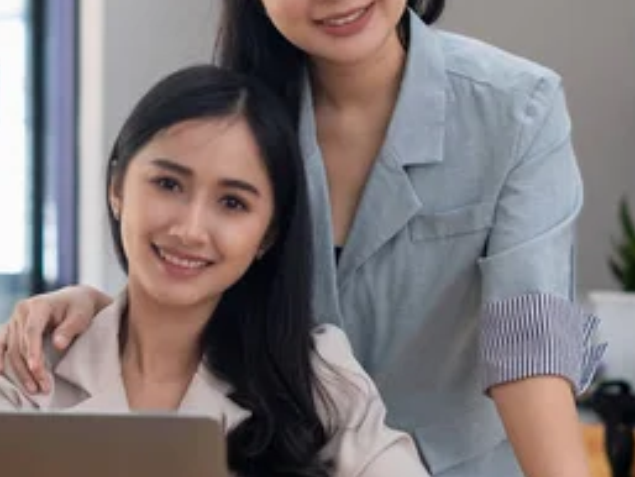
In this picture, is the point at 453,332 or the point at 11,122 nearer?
the point at 453,332

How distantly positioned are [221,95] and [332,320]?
0.97 ft

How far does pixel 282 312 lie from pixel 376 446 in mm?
161

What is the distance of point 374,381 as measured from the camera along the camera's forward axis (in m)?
2.13

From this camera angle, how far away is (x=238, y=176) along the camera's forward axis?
6.20ft

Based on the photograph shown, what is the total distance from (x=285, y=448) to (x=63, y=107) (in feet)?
9.19

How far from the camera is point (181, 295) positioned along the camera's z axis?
6.12 feet

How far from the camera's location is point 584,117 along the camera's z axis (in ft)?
15.7

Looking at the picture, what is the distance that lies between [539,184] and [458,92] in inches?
5.3

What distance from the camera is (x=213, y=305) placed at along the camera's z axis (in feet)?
6.36

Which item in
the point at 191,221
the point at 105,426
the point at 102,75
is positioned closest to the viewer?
the point at 105,426

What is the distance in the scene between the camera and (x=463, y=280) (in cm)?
211

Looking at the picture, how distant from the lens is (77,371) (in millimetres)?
1898

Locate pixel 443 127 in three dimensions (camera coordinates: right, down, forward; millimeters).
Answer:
(133, -117, 2102)

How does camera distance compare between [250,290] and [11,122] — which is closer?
[250,290]

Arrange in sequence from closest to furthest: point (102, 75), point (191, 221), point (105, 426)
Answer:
1. point (105, 426)
2. point (191, 221)
3. point (102, 75)

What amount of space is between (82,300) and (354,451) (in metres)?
0.31

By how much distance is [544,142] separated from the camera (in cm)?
209

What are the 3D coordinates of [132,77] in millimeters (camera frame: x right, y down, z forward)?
(-382, -331, 4134)

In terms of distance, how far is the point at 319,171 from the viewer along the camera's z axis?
6.85 feet

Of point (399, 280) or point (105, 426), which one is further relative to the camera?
point (399, 280)

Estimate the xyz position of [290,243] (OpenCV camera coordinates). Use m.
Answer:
(-0.03, 0.00, 1.95)
